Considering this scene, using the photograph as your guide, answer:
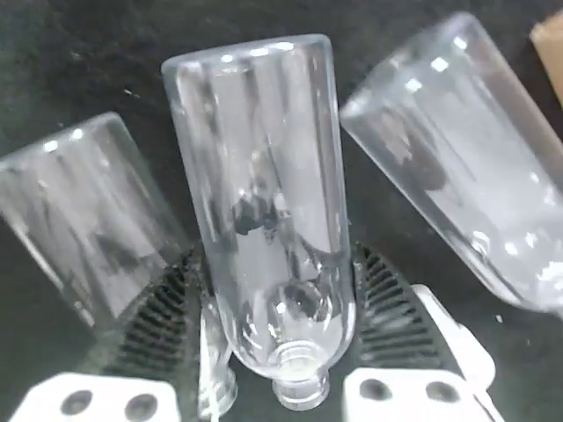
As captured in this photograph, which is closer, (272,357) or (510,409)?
(272,357)

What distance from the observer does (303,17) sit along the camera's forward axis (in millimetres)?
126

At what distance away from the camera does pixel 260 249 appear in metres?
0.132

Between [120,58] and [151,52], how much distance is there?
0.40 inches

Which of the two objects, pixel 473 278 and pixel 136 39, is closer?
pixel 136 39

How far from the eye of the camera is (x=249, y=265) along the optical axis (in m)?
0.133

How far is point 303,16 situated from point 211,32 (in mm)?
29

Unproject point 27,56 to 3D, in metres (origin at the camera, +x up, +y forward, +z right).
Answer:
(0.048, 0.129, -0.080)

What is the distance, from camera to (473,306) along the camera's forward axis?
0.529 feet

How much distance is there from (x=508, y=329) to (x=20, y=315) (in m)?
0.199

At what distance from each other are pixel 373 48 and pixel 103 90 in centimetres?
8.9

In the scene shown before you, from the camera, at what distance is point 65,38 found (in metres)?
0.127

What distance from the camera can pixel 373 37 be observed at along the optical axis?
12.8cm

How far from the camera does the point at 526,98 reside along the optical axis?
0.427 feet

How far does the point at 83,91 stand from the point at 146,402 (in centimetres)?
9.9

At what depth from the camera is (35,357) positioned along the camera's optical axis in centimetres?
16.8

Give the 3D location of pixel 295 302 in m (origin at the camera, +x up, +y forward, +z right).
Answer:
(-0.033, 0.135, 0.006)

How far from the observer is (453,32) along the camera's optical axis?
12.7 cm

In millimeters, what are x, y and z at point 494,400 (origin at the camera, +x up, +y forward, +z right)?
(-86, 177, 97)

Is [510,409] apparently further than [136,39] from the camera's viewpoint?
Yes
